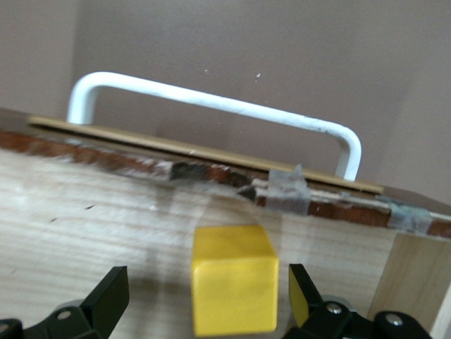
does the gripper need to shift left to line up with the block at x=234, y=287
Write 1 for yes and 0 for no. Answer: 0
